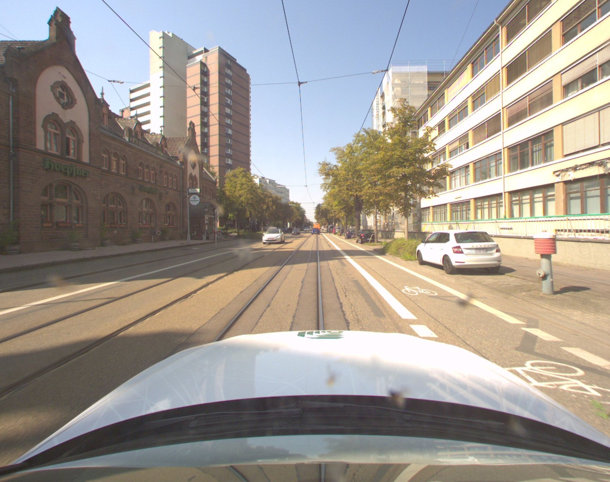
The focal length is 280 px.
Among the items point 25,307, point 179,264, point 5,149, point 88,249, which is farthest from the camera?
point 88,249

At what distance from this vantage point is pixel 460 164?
3354cm

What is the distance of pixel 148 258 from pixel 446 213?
3688cm

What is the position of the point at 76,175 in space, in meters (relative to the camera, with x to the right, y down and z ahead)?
(-13.80, -3.92, 17.38)

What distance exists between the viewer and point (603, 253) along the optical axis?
8469 millimetres

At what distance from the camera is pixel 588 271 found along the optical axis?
328 inches

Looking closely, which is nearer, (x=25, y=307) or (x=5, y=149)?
(x=25, y=307)

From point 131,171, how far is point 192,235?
995 cm

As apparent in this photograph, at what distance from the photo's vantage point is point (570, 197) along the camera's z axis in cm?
1954

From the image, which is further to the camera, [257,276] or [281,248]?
[281,248]

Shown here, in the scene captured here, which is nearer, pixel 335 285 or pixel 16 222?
pixel 335 285

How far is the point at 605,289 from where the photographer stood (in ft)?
20.5

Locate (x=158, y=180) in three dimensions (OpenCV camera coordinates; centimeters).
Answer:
(-1389, -574, 2696)

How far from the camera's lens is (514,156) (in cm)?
2520

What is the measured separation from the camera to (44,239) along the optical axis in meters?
15.8

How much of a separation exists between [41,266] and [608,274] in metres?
19.6

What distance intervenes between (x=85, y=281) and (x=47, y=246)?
9536 millimetres

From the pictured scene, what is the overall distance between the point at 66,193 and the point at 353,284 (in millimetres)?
18756

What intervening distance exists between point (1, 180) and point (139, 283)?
11.8 m

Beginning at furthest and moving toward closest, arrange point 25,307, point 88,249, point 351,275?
point 88,249 > point 351,275 > point 25,307

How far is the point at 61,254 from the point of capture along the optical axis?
14.9 m

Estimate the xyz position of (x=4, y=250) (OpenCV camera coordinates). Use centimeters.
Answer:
(-1432, 43, 1410)

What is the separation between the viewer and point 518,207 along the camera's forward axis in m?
24.9
